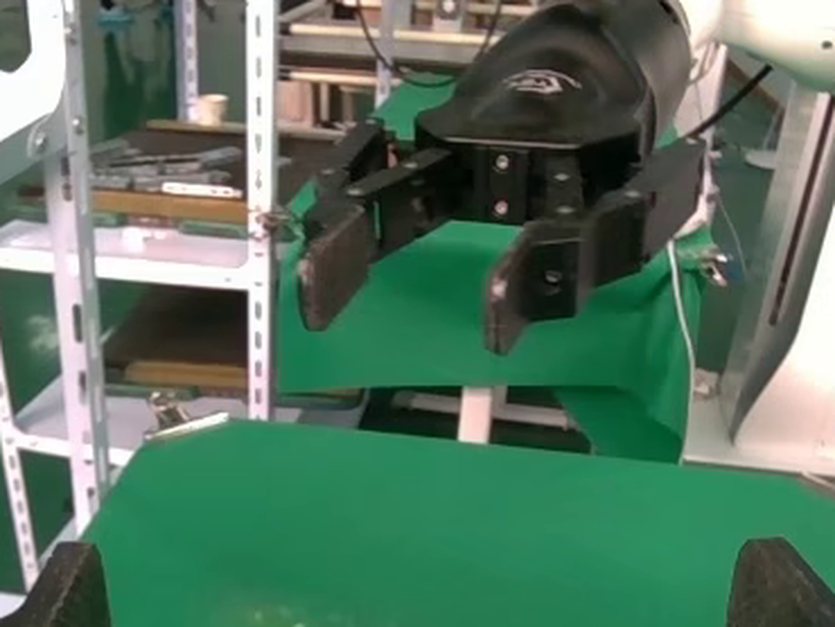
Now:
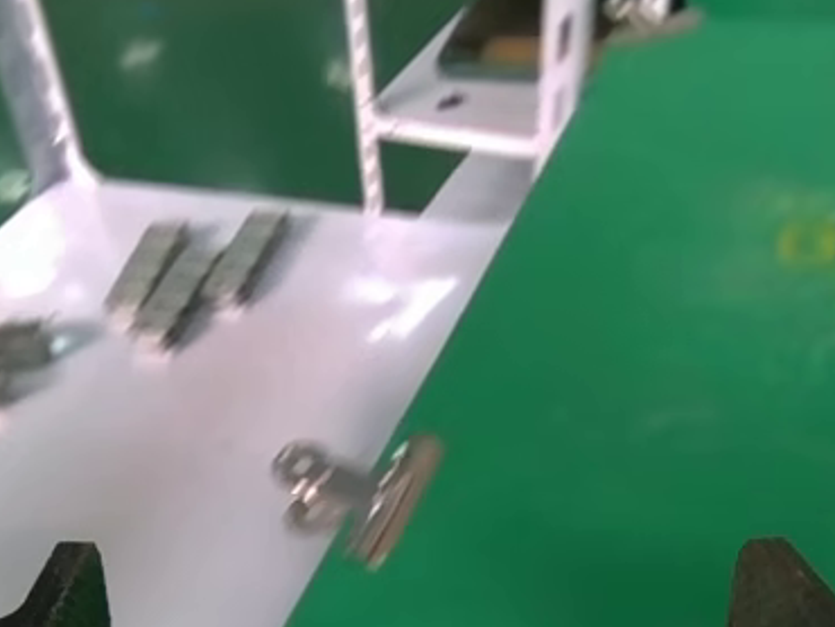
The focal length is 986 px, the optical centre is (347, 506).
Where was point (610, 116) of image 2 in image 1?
[125, 520]
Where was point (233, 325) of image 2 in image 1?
out of view
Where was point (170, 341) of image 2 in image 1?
out of view
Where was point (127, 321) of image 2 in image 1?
out of view
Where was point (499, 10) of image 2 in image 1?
[140, 330]
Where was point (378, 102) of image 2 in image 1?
[15, 416]
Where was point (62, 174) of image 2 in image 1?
out of view
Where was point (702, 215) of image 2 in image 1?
out of view
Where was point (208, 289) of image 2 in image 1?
out of view
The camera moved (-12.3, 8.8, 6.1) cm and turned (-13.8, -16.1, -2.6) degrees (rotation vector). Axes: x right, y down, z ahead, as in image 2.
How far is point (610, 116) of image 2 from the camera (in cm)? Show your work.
In image 1: (125, 520)
Lens distortion: small
Without the rotation = (125, 520) rotated by (13.8, 16.1, 2.6) degrees = (410, 276)
Shift in x = 410 - 610 = -200 px
Pixels from centre = 410 - 347 = 63 px
Depth = (focal length × move right - pixels from centre × move ahead) / shift = (986 × (-12.3) - 63 × 6.1) / (-200) = (-12127.8 - 384.3) / (-200) = -12512.1 / (-200) = 62.6 cm
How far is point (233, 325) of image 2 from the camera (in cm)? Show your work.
In image 1: out of view, so can't triangulate
Estimated depth ≈ 69.8 cm
